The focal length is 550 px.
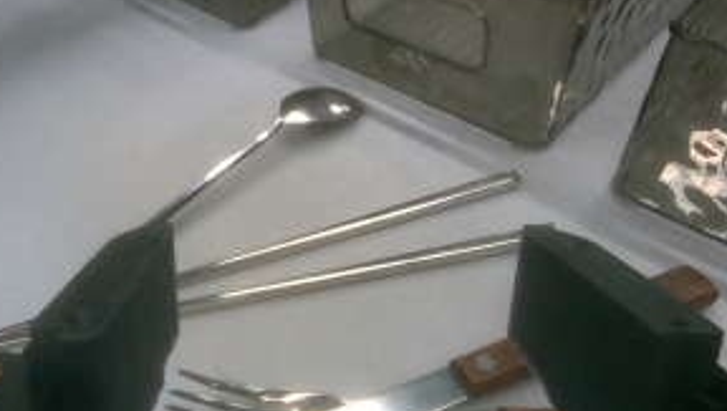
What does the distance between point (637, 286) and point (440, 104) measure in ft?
0.70

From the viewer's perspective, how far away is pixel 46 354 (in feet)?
0.21

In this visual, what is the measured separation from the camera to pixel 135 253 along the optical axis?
3.29 inches

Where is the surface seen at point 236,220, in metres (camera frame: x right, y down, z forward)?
(-0.059, 0.007, 0.246)

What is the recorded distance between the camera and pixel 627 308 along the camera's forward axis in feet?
0.25

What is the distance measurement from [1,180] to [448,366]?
24.4 cm

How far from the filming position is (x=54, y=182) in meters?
0.27

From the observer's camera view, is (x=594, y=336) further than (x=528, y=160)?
No

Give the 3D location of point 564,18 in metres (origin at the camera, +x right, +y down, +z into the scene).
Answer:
(0.075, -0.071, 0.220)

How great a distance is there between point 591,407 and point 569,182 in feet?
0.61

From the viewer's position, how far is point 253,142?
0.882 feet

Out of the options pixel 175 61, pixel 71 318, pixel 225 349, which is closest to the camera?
pixel 71 318

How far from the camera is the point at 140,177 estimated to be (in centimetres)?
26.8

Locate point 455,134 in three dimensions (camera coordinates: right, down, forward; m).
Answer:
(0.044, -0.035, 0.281)

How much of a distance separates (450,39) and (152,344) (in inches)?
8.60

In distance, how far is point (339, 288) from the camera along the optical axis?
220 mm

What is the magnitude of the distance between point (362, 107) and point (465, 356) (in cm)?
15.4

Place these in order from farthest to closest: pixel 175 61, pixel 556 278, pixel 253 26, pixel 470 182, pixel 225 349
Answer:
pixel 253 26 → pixel 175 61 → pixel 470 182 → pixel 225 349 → pixel 556 278

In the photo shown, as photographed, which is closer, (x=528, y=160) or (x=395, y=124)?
(x=528, y=160)

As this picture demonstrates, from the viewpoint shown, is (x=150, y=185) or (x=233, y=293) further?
(x=150, y=185)

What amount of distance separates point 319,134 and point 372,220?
6.8 cm

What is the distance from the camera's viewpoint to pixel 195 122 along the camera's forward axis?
29.6cm

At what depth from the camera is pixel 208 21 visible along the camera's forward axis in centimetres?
37.1
